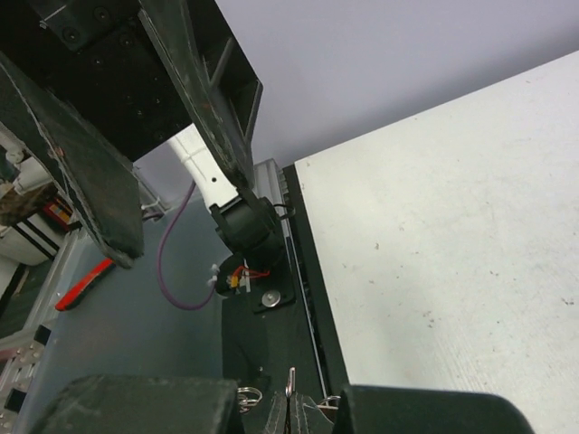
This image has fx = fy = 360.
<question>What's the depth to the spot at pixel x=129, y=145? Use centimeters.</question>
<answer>16.6 centimeters</answer>
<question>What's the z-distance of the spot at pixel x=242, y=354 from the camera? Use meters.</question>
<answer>0.490 meters</answer>
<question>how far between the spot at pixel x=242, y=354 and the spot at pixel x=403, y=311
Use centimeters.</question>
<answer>22.3 centimeters</answer>
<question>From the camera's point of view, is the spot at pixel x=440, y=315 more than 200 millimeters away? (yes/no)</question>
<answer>Yes</answer>
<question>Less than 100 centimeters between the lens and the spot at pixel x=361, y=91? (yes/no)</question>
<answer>Yes</answer>
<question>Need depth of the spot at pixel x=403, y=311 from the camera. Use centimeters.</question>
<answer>45.2 centimeters</answer>
